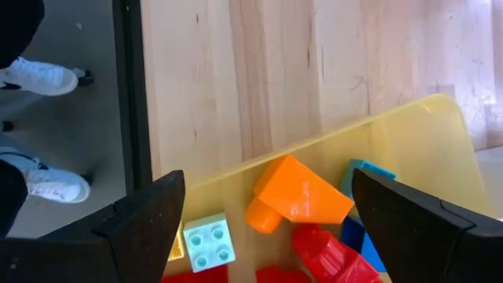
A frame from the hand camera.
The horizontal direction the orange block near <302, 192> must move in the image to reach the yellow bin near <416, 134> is right.
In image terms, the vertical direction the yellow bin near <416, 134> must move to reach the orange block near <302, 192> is down.
